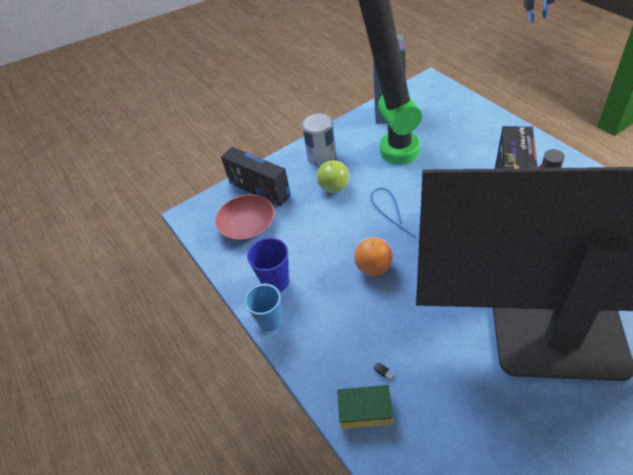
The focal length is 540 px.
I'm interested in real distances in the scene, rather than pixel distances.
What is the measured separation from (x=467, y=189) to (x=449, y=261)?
15.7cm

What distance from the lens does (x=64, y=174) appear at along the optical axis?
8.564 feet

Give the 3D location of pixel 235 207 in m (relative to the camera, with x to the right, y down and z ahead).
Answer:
(-0.189, -0.069, 1.252)

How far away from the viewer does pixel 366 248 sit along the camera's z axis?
41.63 inches

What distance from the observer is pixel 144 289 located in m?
2.10

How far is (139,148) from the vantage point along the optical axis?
2.67m

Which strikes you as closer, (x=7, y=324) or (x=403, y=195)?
(x=403, y=195)

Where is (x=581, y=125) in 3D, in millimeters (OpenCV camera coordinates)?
(1191, -502, 2417)

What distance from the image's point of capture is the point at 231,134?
266.5cm

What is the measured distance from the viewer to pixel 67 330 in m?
2.01

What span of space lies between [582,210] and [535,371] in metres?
0.33

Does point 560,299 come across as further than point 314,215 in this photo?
No

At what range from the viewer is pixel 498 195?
714 millimetres

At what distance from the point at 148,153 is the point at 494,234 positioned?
7.207ft

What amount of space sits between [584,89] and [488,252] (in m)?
2.17

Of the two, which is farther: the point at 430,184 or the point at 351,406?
the point at 351,406

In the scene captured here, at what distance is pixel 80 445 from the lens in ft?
5.65

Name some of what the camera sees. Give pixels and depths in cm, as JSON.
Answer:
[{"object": "sponge", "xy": [365, 406], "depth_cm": 89.4}, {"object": "cup", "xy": [263, 303], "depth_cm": 105.2}, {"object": "bowl", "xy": [244, 217], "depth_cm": 124.3}, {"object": "can", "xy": [319, 138], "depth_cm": 125.9}]
